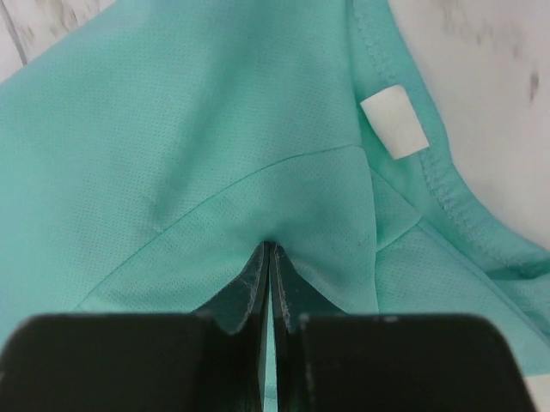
Q: Tell me the distance between the white label at (393, 122) and the point at (81, 257). (in centimetres) Tell me briefly.
A: Best guess: 15.3 cm.
Q: From where this photo was taken, how far away is the white label at (393, 122), in centimetres? Answer in a sentence.
A: I'd say 13.3 cm.
Q: Distance of the point at (148, 172) from the lens, in centimetres? Tell me briefly.
A: Around 14.6 cm.
Q: What's the straight distance from the collar at (471, 208) over to the point at (477, 199), in centimetres? Tell me briefly.
A: Roughly 0.4 cm in a straight line.
Q: So how far away from us is the collar at (471, 208) in this picture, in centimetres? Answer in a sentence.
A: The depth is 13.7 cm.
